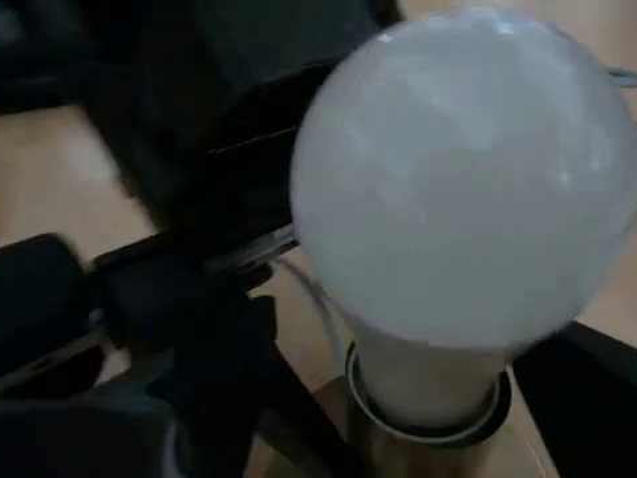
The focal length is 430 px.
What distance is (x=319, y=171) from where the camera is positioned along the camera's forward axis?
6.3cm

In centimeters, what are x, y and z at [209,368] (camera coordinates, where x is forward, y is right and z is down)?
(7.1, -1.8, 2.1)

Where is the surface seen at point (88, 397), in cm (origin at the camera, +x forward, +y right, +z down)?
(6.4, -3.3, 2.3)

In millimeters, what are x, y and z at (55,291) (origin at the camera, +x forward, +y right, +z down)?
(103, -60, 12)

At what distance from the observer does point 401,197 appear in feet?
0.19

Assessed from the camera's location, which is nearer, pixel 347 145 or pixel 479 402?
pixel 347 145

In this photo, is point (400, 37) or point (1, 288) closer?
point (400, 37)

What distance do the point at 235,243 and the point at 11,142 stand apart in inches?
15.27

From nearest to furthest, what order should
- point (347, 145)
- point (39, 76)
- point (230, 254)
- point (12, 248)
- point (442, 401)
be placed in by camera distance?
1. point (347, 145)
2. point (442, 401)
3. point (12, 248)
4. point (230, 254)
5. point (39, 76)

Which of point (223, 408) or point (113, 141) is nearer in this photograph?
point (223, 408)

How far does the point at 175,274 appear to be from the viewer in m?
0.12

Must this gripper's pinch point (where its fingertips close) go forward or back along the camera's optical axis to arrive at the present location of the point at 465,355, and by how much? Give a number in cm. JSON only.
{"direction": "back", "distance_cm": 4.5}

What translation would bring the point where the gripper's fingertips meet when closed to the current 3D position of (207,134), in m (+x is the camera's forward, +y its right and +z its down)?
(0.001, -0.045, -0.045)

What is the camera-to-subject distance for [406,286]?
0.199ft

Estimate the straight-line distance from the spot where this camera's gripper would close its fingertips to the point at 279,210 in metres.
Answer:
0.05

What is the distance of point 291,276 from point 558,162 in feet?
0.69

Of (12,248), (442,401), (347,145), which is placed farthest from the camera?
(12,248)

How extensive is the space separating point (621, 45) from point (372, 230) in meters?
0.82

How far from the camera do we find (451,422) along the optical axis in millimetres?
94

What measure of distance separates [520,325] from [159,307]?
0.08 metres

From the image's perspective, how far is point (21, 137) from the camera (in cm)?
42.6

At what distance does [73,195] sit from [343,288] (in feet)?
1.10

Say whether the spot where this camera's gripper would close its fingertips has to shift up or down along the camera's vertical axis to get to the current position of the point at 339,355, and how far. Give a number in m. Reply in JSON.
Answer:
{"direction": "down", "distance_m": 0.038}

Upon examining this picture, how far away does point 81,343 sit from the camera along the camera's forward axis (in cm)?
11.0

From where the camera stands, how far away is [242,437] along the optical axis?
86 mm

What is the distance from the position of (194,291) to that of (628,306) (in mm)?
233

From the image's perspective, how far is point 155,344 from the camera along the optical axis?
11.0 centimetres
